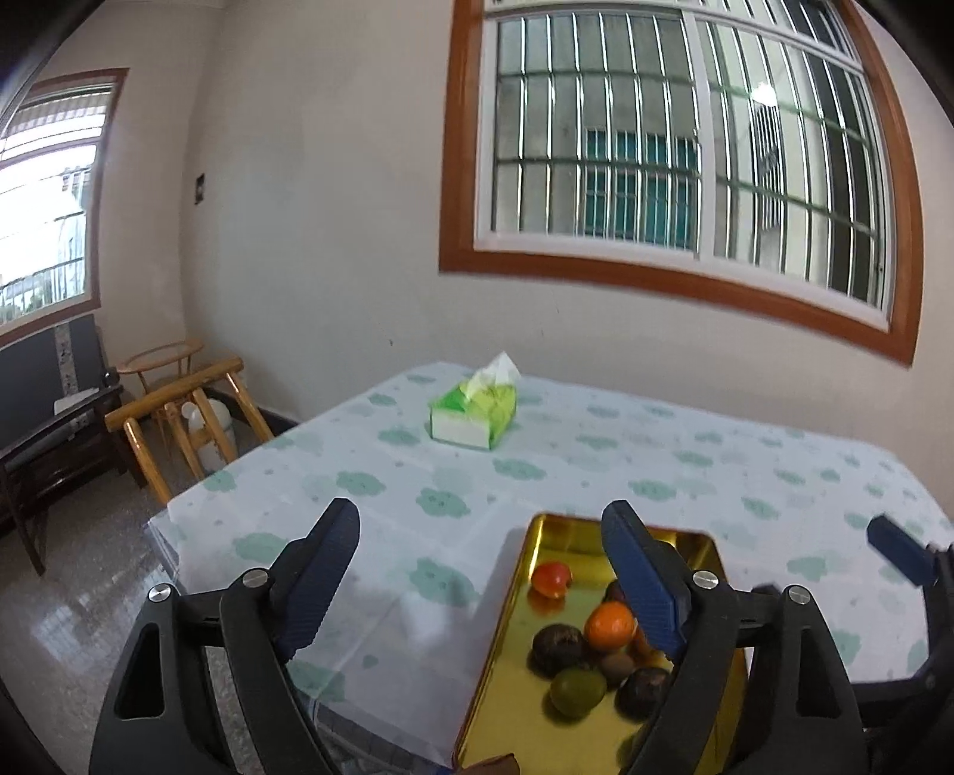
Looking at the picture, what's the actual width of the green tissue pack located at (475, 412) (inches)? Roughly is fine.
4 inches
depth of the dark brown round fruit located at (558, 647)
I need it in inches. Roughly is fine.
8 inches
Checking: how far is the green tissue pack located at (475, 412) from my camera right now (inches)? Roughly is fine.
20 inches
